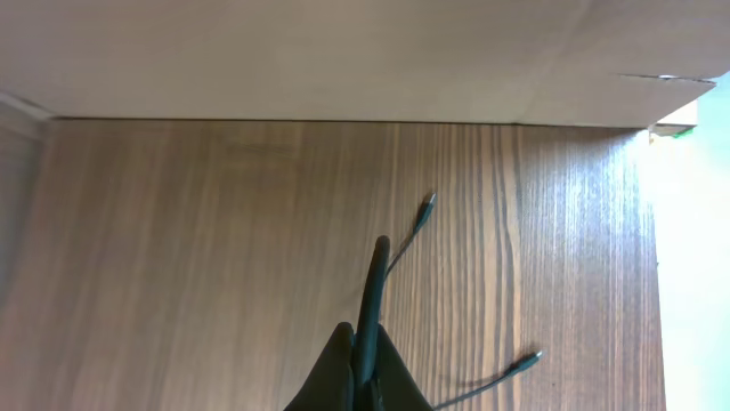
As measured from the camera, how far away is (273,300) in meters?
0.442

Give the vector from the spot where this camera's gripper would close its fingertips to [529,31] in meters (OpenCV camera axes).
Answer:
(0.128, -0.166, 0.184)

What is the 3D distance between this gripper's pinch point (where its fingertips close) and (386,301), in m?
0.339

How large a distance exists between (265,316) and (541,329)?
31.1cm

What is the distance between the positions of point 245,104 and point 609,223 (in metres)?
0.443

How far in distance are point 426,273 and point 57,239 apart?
0.494 m

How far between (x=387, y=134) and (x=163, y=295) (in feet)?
1.134

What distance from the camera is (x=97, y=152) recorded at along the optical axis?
51.7 cm

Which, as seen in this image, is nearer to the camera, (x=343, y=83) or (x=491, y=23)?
(x=491, y=23)

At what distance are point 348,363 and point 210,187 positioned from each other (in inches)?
18.02

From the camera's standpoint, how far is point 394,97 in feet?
1.324

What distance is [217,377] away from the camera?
1.421ft

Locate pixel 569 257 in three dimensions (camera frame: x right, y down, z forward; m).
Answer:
(0.230, 0.058, 0.406)

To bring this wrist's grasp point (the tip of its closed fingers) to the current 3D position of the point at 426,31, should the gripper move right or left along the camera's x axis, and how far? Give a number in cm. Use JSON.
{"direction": "right", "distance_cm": 5.2}

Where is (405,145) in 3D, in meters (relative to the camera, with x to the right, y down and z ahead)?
(0.055, -0.073, 0.456)

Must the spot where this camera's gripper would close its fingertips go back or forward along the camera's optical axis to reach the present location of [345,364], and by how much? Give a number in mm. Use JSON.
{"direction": "back", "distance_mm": 25}

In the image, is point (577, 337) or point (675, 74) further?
point (577, 337)

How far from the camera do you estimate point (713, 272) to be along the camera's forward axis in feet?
1.416

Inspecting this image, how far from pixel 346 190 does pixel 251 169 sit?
0.422 ft

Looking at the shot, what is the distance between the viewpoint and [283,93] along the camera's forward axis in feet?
1.362

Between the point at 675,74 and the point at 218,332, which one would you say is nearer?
the point at 675,74

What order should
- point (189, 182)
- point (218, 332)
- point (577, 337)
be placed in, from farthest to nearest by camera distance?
point (189, 182)
point (218, 332)
point (577, 337)

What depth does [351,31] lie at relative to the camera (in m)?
0.302

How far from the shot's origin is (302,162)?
470 millimetres

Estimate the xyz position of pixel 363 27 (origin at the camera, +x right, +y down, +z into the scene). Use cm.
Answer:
(0.2, -14.3, 29.8)

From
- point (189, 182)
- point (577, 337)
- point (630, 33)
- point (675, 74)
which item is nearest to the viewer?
point (630, 33)

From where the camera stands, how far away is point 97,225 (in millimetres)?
495
